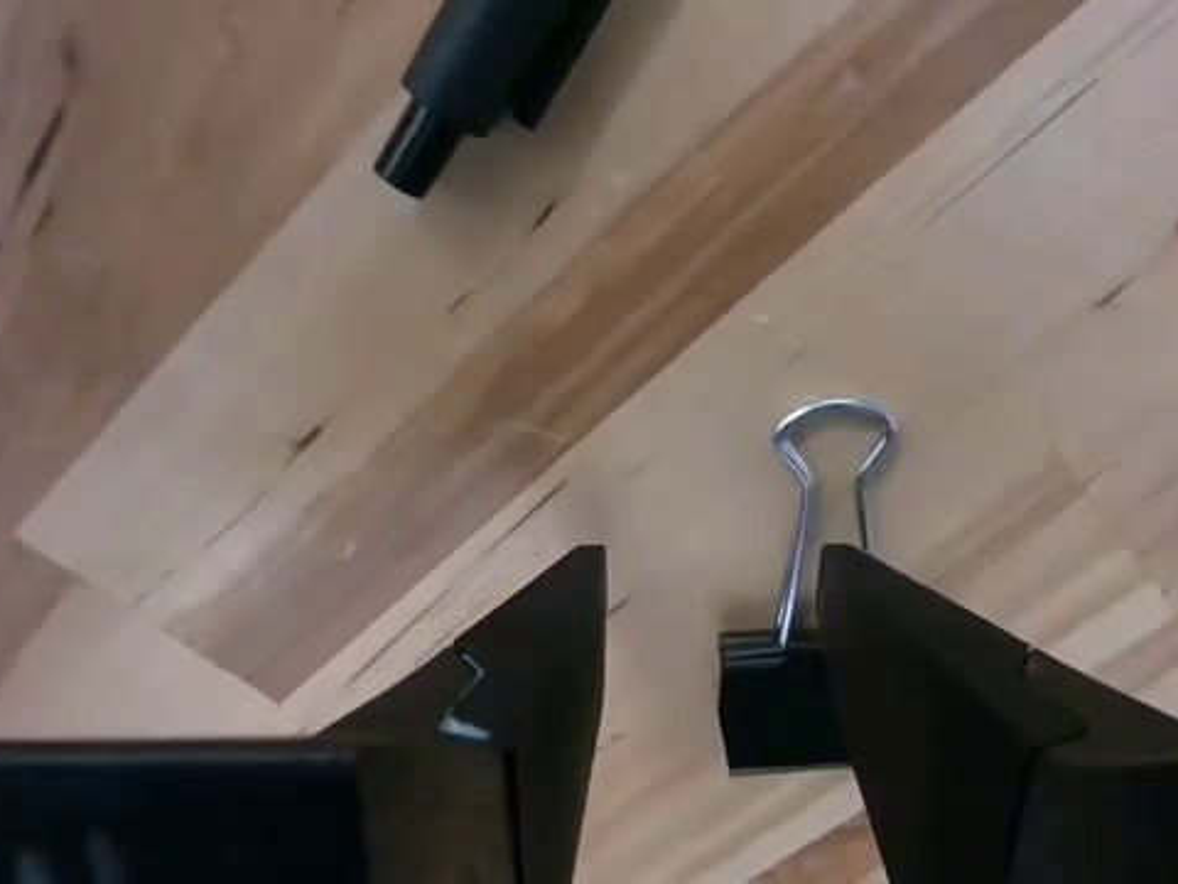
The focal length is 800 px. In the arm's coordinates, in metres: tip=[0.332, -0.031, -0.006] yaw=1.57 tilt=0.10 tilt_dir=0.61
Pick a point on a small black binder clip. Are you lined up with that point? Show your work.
Small black binder clip: at (762, 703)
Where the gripper would land: (720, 554)
Gap right in the image ≈ 0.006 m
Gap up in the image ≈ -0.021 m
Image right, in the arm's axes = (cos(yaw), sin(yaw)) = (cos(1.57), sin(1.57)) = (0.001, 1.000)
Image up, in the arm's axes = (-sin(yaw), cos(yaw)) = (-1.000, 0.001)
Move = gap right × image right + gap up × image up = 0.006 × (0.001, 1.000) + (-0.021) × (-1.000, 0.001) = (0.021, 0.006) m
Target = tip + move = (0.332, -0.031) + (0.021, 0.006) = (0.353, -0.025) m
Distance to move = √(0.021² + 0.006²) = 0.022 m
Lined up (within 0.02 m)? 0.022 ≥ 0.02, so no
